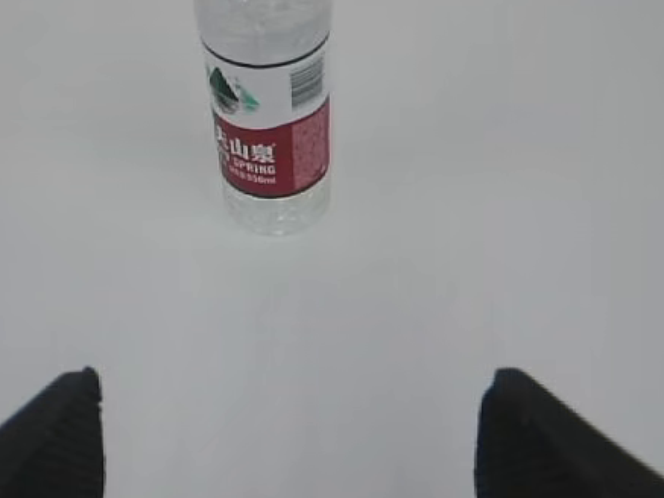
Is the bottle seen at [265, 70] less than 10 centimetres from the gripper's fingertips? No
